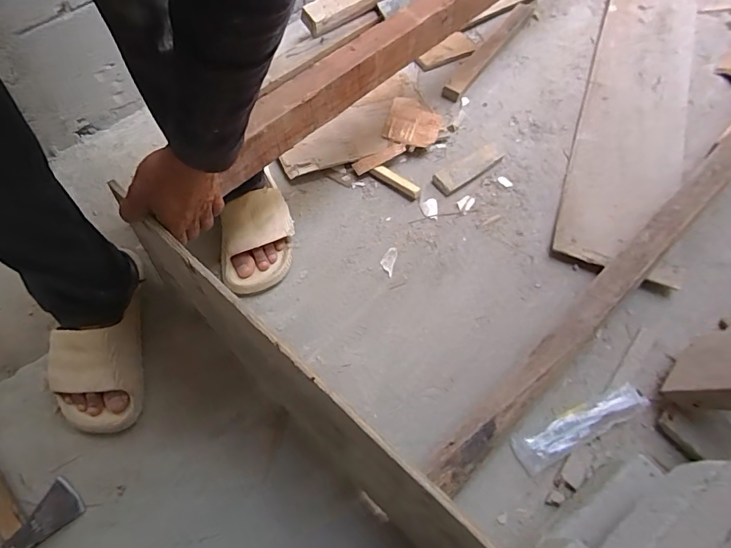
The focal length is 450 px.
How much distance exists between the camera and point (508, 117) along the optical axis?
0.995 metres

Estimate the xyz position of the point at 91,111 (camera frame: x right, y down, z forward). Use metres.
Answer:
(-0.525, -0.311, 0.819)

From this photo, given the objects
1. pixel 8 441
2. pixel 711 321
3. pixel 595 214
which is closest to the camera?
pixel 8 441

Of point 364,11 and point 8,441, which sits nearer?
point 8,441

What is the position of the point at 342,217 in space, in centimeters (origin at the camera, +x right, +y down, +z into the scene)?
(-4.4, -10.4, 83.1)

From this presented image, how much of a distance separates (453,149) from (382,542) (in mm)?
702

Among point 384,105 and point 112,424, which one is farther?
point 384,105

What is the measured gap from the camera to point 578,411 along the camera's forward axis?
67.5 cm

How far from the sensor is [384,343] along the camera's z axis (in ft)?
2.373

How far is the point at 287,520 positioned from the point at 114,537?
226 mm

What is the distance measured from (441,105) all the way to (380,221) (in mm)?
331

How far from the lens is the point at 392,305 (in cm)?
75.3

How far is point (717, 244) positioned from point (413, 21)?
676 mm

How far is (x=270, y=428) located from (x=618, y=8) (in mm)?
1271

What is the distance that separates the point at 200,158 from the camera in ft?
1.366

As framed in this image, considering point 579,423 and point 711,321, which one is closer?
point 579,423

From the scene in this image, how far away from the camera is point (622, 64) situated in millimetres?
1092

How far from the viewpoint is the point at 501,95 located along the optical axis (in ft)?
3.396

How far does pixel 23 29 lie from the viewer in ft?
2.142

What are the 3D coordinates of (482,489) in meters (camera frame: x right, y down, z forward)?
(0.158, 0.295, 0.640)

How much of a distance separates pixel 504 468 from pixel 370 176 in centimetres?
53.7

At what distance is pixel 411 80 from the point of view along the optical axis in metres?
1.018

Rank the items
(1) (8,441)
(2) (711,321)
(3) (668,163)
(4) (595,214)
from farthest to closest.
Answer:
(3) (668,163), (4) (595,214), (2) (711,321), (1) (8,441)
